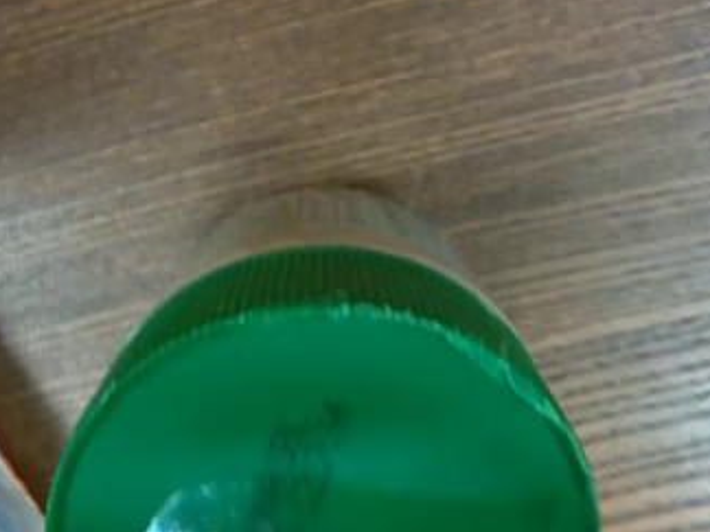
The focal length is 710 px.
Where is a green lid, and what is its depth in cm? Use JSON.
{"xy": [323, 509], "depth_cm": 8.4}
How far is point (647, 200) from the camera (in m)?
0.153
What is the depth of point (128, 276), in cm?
15.8
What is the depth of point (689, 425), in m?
0.171
